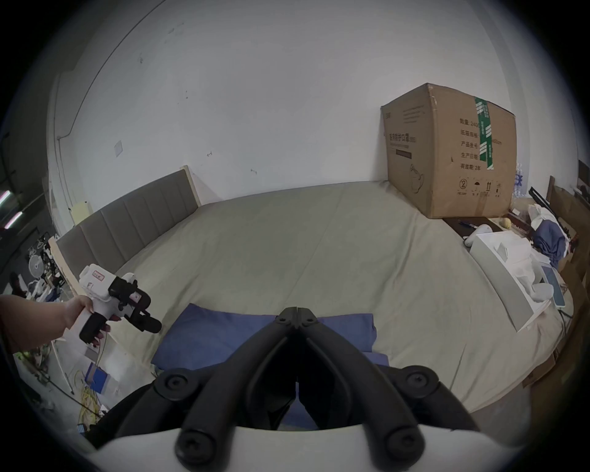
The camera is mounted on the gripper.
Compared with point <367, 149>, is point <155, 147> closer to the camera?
Nope
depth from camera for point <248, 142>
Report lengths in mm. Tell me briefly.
Roughly 1077mm.
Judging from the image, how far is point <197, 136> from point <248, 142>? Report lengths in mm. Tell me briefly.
About 465mm apart.
